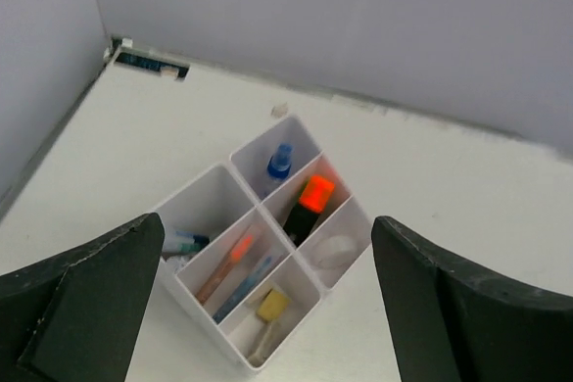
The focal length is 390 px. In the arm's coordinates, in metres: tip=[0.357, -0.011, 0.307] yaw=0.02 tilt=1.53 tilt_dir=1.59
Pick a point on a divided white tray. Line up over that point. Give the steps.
Divided white tray: at (220, 203)
Spot straight below the gripper: (217, 369)
Offset right in the picture ≈ -0.016 m
Offset up in the picture ≈ 0.132 m
Picture right, in the arm's axes = (cos(yaw), sin(yaw)) = (cos(0.02), sin(0.02)) = (1.000, 0.020)
Picture up, in the arm's axes = (-sin(yaw), cos(yaw)) = (-0.020, 1.000)
Move = offset right × picture right + offset up × picture up = -0.016 × (1.000, 0.020) + 0.132 × (-0.020, 1.000) = (-0.019, 0.132) m
Goal = tip + move = (0.357, -0.011) + (-0.019, 0.132) = (0.338, 0.121) m
Distance to move = √((-0.019)² + 0.132²) = 0.133 m
Lined up before moving (within 0.02 m)? 0.133 ≥ 0.02, so no
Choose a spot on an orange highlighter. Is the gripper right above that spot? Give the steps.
Orange highlighter: at (238, 252)
Spot straight below the gripper: (217, 369)
Offset right in the picture ≈ 0.006 m
Offset up in the picture ≈ 0.091 m
Picture right, in the arm's axes = (cos(yaw), sin(yaw)) = (cos(0.02), sin(0.02)) = (1.000, 0.020)
Picture up, in the arm's axes = (-sin(yaw), cos(yaw)) = (-0.020, 1.000)
Move = offset right × picture right + offset up × picture up = 0.006 × (1.000, 0.020) + 0.091 × (-0.020, 1.000) = (0.004, 0.091) m
Goal = tip + move = (0.357, -0.011) + (0.004, 0.091) = (0.361, 0.080) m
Distance to move = √(0.004² + 0.091²) = 0.091 m
Lined up (within 0.02 m)? 0.091 ≥ 0.02, so no
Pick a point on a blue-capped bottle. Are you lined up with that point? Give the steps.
Blue-capped bottle: at (279, 166)
Spot straight below the gripper: (217, 369)
Offset right in the picture ≈ 0.036 m
Offset up in the picture ≈ 0.165 m
Picture right, in the arm's axes = (cos(yaw), sin(yaw)) = (cos(0.02), sin(0.02)) = (1.000, 0.020)
Picture up, in the arm's axes = (-sin(yaw), cos(yaw)) = (-0.020, 1.000)
Move = offset right × picture right + offset up × picture up = 0.036 × (1.000, 0.020) + 0.165 × (-0.020, 1.000) = (0.033, 0.166) m
Goal = tip + move = (0.357, -0.011) + (0.033, 0.166) = (0.390, 0.155) m
Distance to move = √(0.033² + 0.166²) = 0.169 m
Lined up (within 0.02 m)? 0.169 ≥ 0.02, so no
